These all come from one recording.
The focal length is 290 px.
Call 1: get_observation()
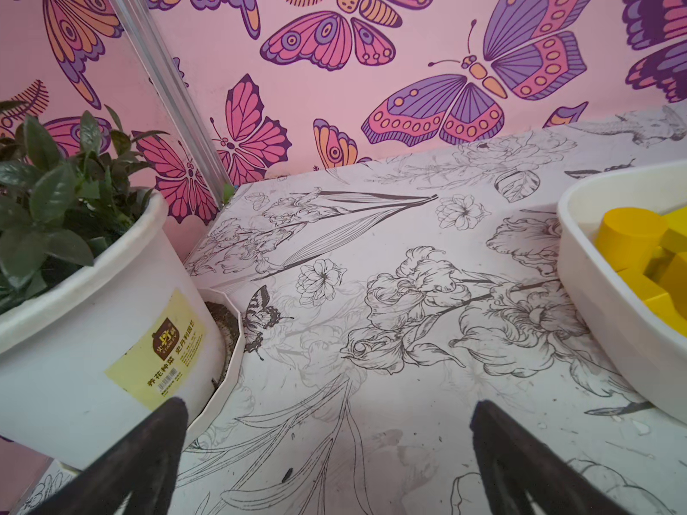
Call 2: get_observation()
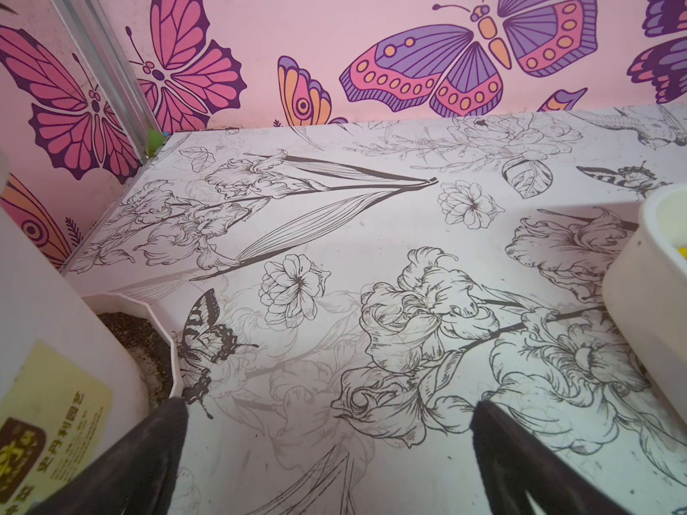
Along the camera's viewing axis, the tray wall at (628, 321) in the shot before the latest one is 15.5 centimetres out.
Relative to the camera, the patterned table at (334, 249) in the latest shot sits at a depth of 24.5 centimetres.
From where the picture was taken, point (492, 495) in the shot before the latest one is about 8.7 centimetres away.
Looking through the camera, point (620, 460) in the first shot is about 16.1 centimetres away.
